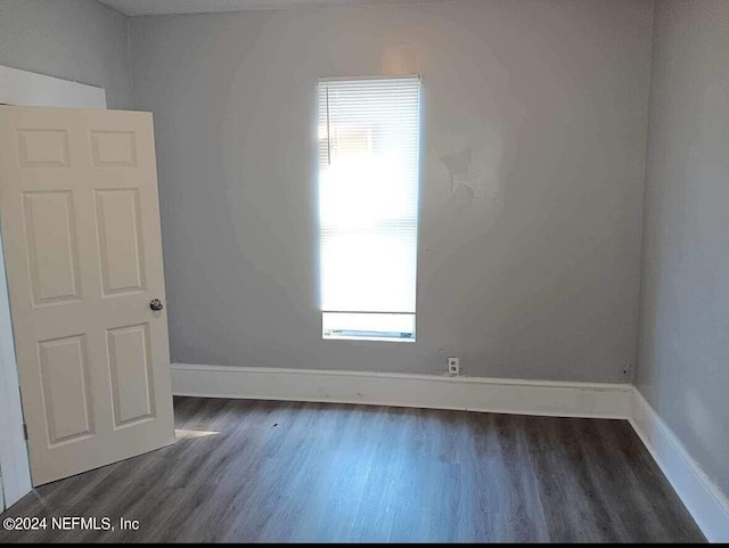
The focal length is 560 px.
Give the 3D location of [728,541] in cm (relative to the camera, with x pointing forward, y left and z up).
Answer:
(226, -148, -109)

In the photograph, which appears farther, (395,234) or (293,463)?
(395,234)

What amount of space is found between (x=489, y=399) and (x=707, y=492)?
150 cm

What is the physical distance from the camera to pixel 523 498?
278cm

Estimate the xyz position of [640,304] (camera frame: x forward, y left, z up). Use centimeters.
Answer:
(352, -175, -19)

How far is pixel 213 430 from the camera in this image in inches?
140

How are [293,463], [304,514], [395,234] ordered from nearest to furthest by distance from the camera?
[304,514] → [293,463] → [395,234]

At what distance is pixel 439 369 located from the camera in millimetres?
3855

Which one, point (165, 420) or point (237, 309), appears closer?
point (165, 420)

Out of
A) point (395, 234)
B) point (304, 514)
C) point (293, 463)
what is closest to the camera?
point (304, 514)

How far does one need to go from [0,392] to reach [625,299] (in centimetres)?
357

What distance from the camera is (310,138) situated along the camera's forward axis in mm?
3721

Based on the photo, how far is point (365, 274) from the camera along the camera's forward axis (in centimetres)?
382

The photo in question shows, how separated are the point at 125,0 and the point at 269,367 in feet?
8.44

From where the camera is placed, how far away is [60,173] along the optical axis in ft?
9.23

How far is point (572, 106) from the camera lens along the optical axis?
3436 millimetres

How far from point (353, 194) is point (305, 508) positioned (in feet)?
6.48

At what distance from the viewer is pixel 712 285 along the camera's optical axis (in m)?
2.48

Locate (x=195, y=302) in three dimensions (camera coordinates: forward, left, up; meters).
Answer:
(4.08, 1.24, -0.21)

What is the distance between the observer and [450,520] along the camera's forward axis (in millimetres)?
2615

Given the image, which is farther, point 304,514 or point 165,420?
point 165,420

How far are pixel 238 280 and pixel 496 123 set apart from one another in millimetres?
2052

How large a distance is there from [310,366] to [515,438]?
4.86 feet
